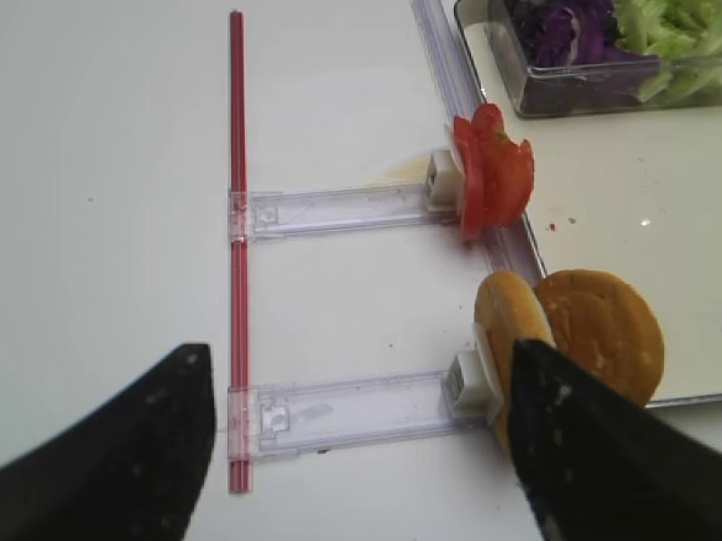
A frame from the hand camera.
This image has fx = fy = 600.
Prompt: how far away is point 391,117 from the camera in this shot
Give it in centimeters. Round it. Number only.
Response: 46

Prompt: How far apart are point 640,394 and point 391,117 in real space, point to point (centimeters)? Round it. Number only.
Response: 27

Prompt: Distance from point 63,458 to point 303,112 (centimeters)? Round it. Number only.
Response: 41

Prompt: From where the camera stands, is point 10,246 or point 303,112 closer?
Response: point 10,246

